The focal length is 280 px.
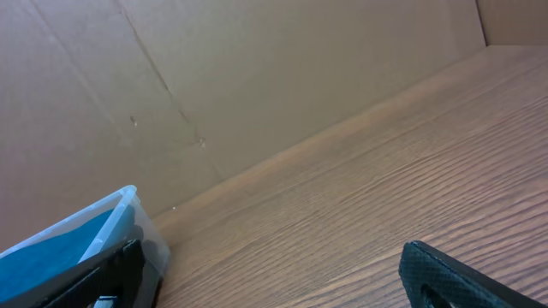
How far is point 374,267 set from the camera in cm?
28.5

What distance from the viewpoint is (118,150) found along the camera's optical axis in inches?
23.94

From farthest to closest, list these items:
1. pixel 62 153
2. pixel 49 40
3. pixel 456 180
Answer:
pixel 62 153, pixel 49 40, pixel 456 180

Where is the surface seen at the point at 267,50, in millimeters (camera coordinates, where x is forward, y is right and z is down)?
(578, -8, -214)

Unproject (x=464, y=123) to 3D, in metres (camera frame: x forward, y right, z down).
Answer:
(0.417, 0.292, -0.044)

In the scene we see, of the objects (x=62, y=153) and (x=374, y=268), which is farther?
(x=62, y=153)

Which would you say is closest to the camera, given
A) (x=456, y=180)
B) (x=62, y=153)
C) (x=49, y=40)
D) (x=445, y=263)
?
(x=445, y=263)

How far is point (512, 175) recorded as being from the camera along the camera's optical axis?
0.300 meters

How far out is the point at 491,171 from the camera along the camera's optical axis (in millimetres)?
318

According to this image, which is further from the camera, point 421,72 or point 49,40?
point 421,72

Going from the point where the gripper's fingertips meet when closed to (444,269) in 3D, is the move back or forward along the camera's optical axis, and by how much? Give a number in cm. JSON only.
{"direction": "back", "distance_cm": 2.3}

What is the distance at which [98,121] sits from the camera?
58.3 centimetres

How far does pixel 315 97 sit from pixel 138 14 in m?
0.394

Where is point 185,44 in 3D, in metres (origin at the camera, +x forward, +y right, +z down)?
(0.556, -0.173, -0.217)

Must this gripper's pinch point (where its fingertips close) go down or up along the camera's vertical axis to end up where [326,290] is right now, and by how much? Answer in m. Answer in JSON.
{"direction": "down", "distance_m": 0.108}

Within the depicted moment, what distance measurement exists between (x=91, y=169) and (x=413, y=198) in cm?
63.8

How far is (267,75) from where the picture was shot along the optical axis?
594 millimetres

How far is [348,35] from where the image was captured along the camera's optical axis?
0.587m

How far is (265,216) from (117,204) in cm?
24.3

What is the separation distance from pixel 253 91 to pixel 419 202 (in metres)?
0.397

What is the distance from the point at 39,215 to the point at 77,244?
1.133 ft

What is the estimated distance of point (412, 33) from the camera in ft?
1.973

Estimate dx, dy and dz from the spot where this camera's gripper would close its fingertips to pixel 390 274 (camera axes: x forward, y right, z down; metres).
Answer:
(0.175, 0.116, 0.084)

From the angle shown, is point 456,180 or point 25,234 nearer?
point 456,180

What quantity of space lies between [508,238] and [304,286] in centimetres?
19.9

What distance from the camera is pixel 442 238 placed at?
0.277 m

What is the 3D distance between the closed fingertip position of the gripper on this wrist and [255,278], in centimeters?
28.4
